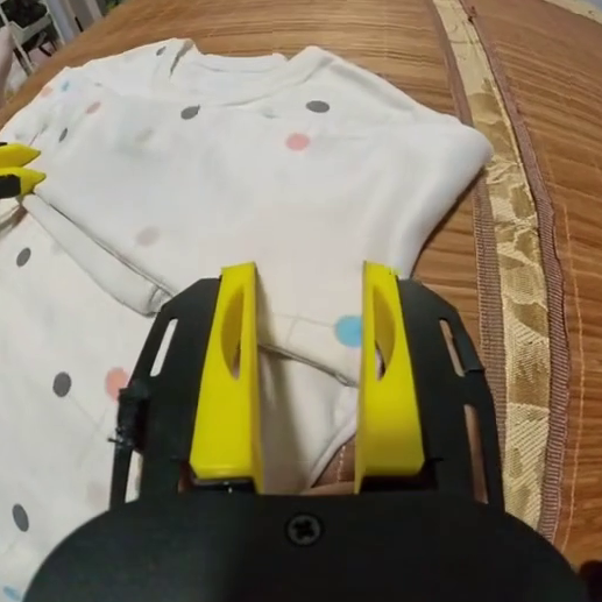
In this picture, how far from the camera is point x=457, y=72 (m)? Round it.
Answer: 0.29
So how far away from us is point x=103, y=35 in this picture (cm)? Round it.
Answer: 47
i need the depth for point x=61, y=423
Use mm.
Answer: 175
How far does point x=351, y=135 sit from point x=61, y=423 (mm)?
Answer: 304
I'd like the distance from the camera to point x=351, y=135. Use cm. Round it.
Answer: 24
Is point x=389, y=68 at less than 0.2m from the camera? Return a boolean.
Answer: false
